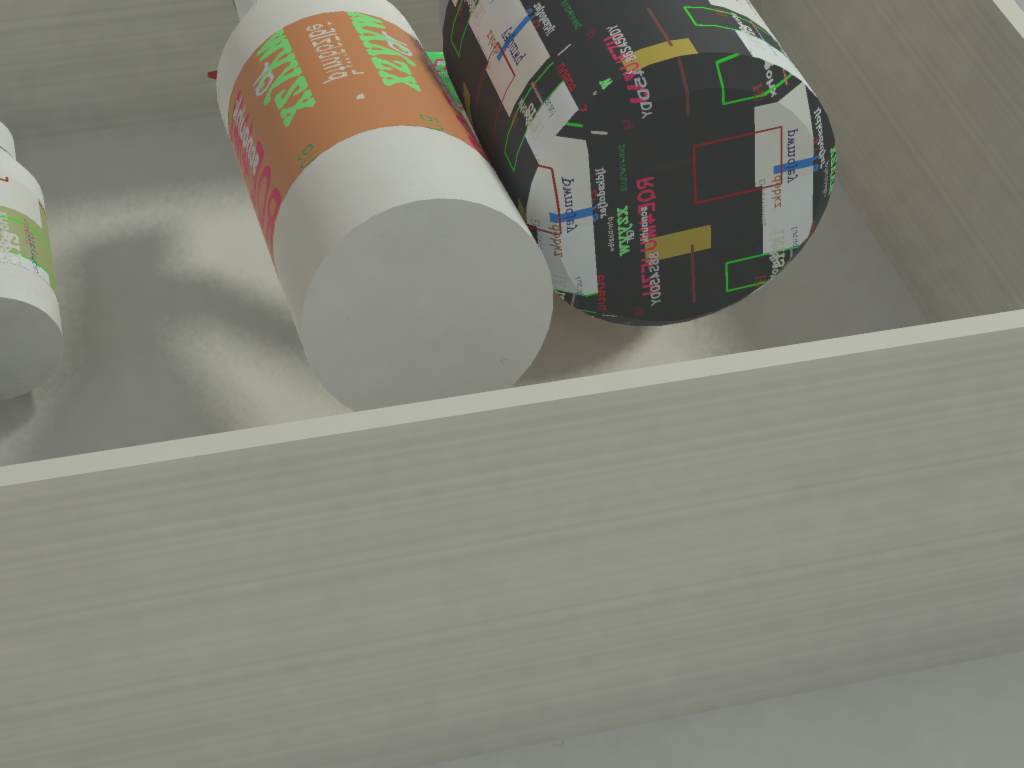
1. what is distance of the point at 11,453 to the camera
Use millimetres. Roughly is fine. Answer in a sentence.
The camera depth at the point at 11,453 is 622 mm.
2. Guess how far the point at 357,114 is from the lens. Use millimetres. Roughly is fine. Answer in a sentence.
The point at 357,114 has a depth from the camera of 521 mm.
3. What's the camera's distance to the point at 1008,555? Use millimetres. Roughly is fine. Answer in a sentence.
In this image, the depth of the point at 1008,555 is roughly 553 mm.
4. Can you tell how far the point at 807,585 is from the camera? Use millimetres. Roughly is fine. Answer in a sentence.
The point at 807,585 sits 539 mm from the camera.
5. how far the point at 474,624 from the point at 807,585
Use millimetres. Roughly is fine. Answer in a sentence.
The direct distance between the point at 474,624 and the point at 807,585 works out to 87 mm.
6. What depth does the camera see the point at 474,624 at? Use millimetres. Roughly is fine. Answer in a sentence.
Along the camera's viewing axis, the point at 474,624 is 515 mm out.
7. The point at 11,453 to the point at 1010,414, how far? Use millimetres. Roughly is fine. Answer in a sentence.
The real-world distance between the point at 11,453 and the point at 1010,414 is approximately 287 mm.
